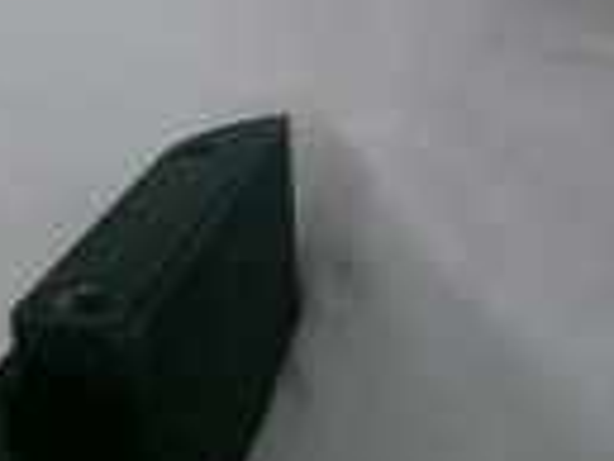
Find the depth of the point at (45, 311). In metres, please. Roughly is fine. 0.07
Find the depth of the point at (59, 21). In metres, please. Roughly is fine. 0.12
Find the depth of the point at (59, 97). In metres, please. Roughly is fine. 0.12
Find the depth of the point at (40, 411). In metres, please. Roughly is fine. 0.07
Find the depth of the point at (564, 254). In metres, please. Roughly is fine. 0.09
